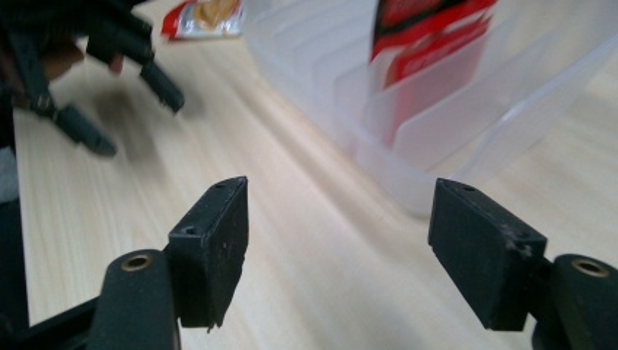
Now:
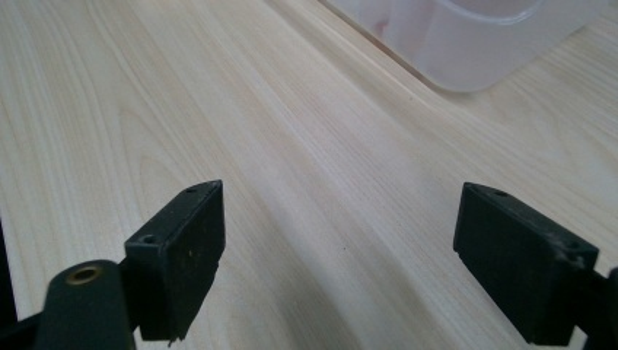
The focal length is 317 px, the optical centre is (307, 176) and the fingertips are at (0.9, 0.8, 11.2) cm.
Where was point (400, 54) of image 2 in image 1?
[370, 174]
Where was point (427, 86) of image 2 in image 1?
[394, 207]
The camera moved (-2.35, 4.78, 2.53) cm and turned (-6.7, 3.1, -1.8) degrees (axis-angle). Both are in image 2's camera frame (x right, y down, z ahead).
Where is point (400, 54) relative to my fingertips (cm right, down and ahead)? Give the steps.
Match in image 1: (370, 174)
Lens distortion: small
With the camera's turn undone = (370, 174) rotated by (6.7, -3.1, 1.8) degrees = (353, 139)
Disparity in y = 139 − 54 = 85 px
Pixels from centre = 139 − 176 = -37 px
Depth = (focal length × move down − pixels from centre × move ahead) ÷ disparity = (317 × 4.78 − (-37) × 2.53) ÷ 85 = (1515.26 − (-93.61)) ÷ 85 = 1608.87 ÷ 85 = 18.9 cm
Right of the camera = (x − centre x) × depth ÷ focal length = (400 − 307) × 18.9 ÷ 317 = 5.5 cm
Down from the camera = (y − centre y) × depth ÷ focal length = (54 − 176) × 18.9 ÷ 317 = -7.3 cm
From the fingertips = (right, down, depth) − fingertips = (5.5, -7.3, 18.9) − (0.9, 0.8, 11.2) = (4.6, -8.1, 7.7) cm
Between the fingers? no
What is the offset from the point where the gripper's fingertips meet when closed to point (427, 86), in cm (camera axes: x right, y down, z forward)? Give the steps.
Match in image 1: (394, 207)
Lens distortion: small
With the camera's turn undone = (394, 207) rotated by (6.7, -3.1, 1.8) degrees = (375, 172)
Disparity in y = 172 − 86 = 86 px
Pixels from centre = 172 − 176 = -4 px
Depth = (focal length × move down − pixels from centre × move ahead) ÷ disparity = (317 × 4.78 − (-4) × 2.53) ÷ 86 = (1515.26 − (-10.12)) ÷ 86 = 1525.38 ÷ 86 = 17.7 cm
Right of the camera = (x − centre x) × depth ÷ focal length = (427 − 307) × 17.7 ÷ 317 = 6.7 cm
Down from the camera = (y − centre y) × depth ÷ focal length = (86 − 176) × 17.7 ÷ 317 = -5.0 cm
From the fingertips = (right, down, depth) − fingertips = (6.7, -5.0, 17.7) − (0.9, 0.8, 11.2) = (5.8, -5.8, 6.5) cm
Between the fingers? no
